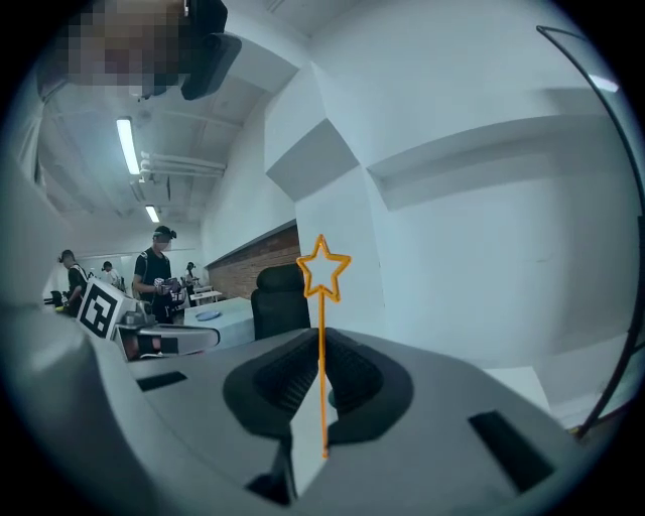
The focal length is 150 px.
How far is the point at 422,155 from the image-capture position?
43.7 cm

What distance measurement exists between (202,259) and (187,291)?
3.681 ft

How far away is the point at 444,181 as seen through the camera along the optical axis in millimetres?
456

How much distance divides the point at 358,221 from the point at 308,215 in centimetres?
26.9

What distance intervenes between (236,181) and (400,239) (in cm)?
189.6

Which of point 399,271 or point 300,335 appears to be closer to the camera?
point 300,335

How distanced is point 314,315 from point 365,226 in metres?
0.50

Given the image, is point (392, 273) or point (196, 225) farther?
point (196, 225)

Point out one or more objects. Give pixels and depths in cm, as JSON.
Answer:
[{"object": "thin orange star stick", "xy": [323, 333], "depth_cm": 10.3}]

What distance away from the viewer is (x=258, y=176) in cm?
118.4

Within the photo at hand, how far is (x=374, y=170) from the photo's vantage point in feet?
1.78

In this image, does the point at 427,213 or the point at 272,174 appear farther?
the point at 272,174

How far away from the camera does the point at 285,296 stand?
3.118ft

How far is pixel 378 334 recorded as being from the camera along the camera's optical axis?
0.50 meters

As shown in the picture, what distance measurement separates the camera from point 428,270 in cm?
53.1

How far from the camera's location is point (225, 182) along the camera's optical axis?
198.3 cm

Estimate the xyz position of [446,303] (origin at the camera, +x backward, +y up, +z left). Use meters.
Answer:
(-0.483, -0.188, -0.485)

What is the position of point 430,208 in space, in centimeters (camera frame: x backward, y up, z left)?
(-50.7, 18.6, -42.1)
